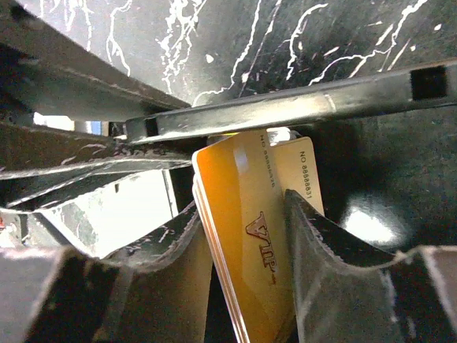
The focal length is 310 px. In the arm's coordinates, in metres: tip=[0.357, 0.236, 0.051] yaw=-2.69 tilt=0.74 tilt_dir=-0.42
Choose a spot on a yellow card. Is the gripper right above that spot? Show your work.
Yellow card: at (237, 180)
Spot straight below the gripper: (288, 170)
Offset right in the picture ≈ 0.009 m (as if seen from straight overhead; perspective puts the point's pixel left of the landing spot)
Offset up in the picture ≈ 0.019 m (as if seen from straight overhead; perspective puts the point's pixel below the landing spot)
Picture right, in the arm's axes = (cos(yaw), sin(yaw)) = (cos(-2.69), sin(-2.69)) = (-0.900, -0.436)
Picture up, in the arm's axes = (-sin(yaw), cos(yaw)) = (0.436, -0.900)
Move = offset right * picture right + offset up * picture up = 0.009 * (-0.900, -0.436) + 0.019 * (0.436, -0.900) = (0.000, -0.021) m
Goal = tip + move = (0.357, 0.236) + (0.000, -0.021) = (0.357, 0.215) m
Distance to move = sqrt(0.000^2 + (-0.021)^2) = 0.021 m
Lined up (within 0.02 m)? 0.021 >= 0.02, so no
